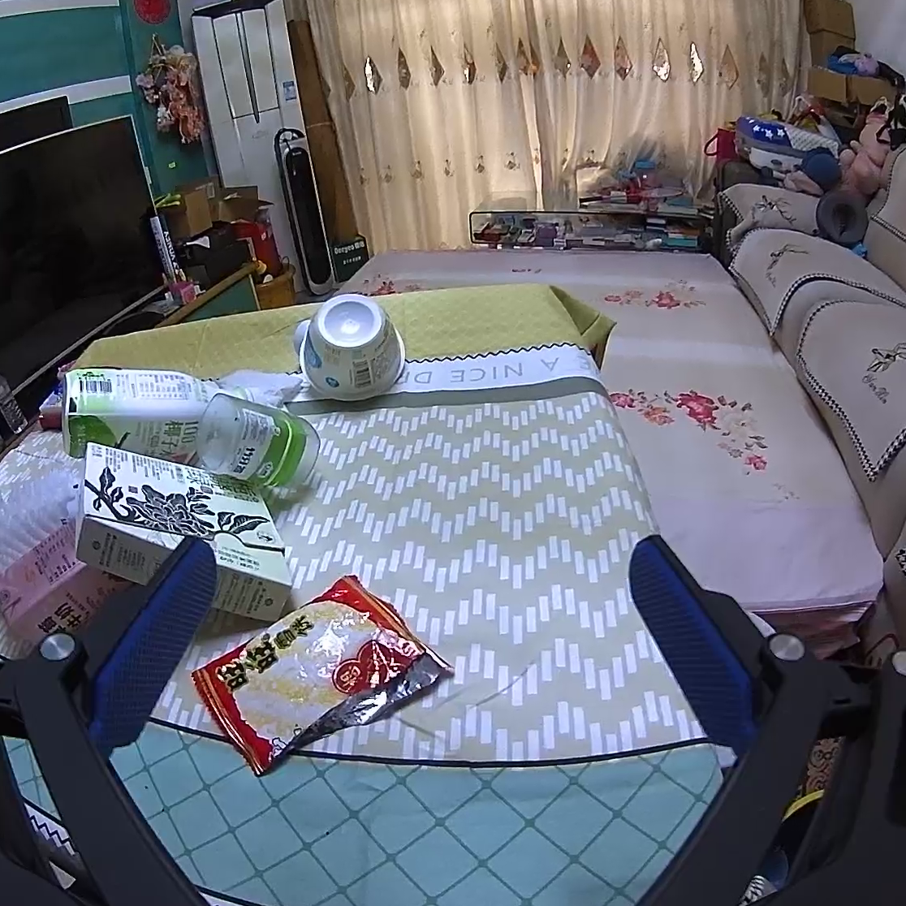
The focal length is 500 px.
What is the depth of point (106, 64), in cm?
163.6
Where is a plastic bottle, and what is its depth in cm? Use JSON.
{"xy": [1, 388], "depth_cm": 115.8}
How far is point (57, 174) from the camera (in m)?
1.407
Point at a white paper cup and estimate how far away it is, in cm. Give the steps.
Pixel: (352, 348)
Opposite edges: (322, 305), (376, 396)
Size in the image = sqrt((376 - 322)**2 + (396 - 305)**2) = 106 px
True size ~ 9.0 cm
Depth = focal length * true size / size in the image = 500 * 9.0 / 106 = 42.5 cm
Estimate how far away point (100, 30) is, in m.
1.515
